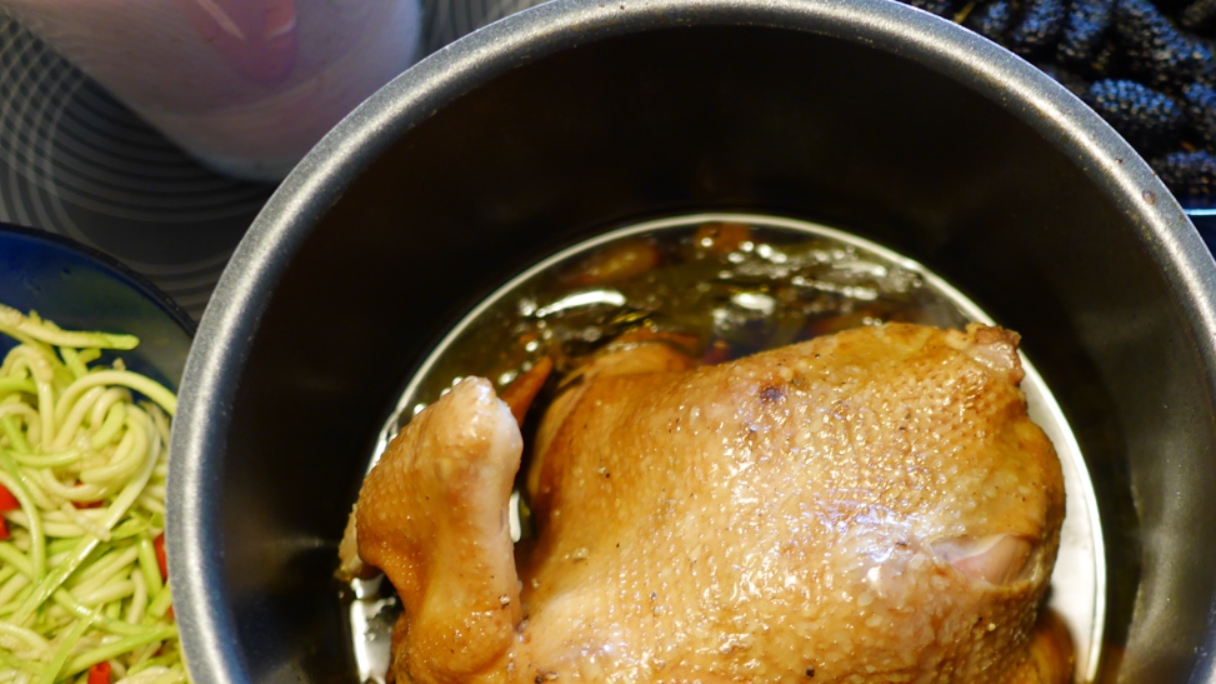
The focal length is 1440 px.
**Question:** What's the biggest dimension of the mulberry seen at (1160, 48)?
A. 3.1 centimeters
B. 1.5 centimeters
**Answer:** A

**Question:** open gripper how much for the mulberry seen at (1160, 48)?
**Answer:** 1.6 centimeters

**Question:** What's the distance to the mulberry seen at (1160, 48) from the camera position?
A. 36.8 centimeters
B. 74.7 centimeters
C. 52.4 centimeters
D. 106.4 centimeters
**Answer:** A

